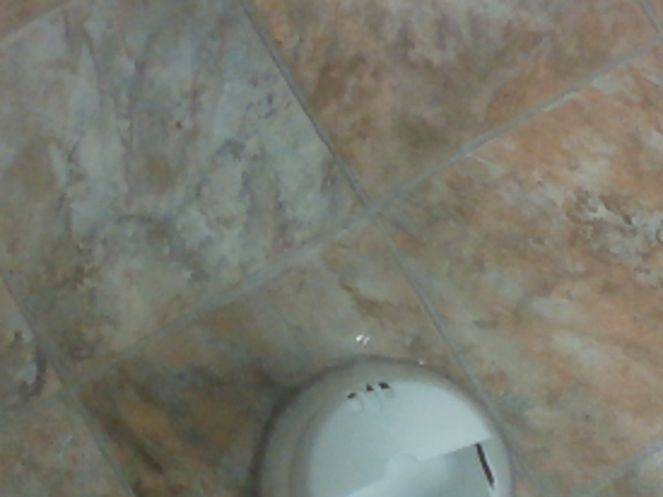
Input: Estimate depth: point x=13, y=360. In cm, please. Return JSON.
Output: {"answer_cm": 81.6}
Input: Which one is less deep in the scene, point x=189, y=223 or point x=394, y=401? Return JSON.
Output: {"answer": "point x=394, y=401"}
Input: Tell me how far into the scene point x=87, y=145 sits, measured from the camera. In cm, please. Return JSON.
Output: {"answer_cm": 84.1}
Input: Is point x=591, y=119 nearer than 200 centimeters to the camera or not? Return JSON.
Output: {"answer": true}
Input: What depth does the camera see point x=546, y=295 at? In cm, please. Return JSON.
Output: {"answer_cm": 82.3}
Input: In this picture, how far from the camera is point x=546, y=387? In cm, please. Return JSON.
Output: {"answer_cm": 81.3}
